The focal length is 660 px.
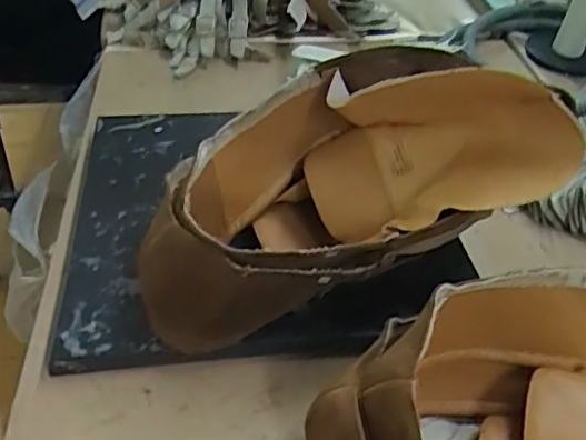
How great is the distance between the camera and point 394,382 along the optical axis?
0.332 meters

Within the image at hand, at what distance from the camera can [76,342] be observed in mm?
436

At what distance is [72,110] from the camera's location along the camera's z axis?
2.641ft

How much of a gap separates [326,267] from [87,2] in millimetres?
887

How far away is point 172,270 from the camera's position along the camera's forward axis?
40.4cm

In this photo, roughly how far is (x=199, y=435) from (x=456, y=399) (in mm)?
162

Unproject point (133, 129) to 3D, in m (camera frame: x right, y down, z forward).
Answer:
(-0.158, -0.090, 0.650)

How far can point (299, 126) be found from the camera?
1.601ft

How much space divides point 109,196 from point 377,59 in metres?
0.257

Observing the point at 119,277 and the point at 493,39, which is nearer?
the point at 119,277

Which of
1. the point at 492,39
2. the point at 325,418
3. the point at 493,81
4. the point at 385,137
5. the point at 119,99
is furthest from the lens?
the point at 492,39

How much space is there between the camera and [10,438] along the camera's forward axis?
39.4cm

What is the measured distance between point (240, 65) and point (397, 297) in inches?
17.58

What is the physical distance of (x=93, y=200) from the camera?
22.05 inches

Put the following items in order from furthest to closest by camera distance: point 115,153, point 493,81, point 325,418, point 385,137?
point 115,153
point 385,137
point 493,81
point 325,418

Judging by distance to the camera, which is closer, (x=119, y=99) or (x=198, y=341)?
(x=198, y=341)

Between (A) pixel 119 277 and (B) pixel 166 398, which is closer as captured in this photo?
(B) pixel 166 398

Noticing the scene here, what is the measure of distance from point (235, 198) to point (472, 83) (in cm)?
18.9

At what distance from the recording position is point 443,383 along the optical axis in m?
0.416

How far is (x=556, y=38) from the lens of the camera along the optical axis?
2.707 ft

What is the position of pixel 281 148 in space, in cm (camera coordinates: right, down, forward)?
(-0.8, -5.4, 49.6)

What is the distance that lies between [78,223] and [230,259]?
0.671 feet

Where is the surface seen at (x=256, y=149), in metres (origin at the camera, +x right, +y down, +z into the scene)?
(-0.027, -0.052, 0.488)
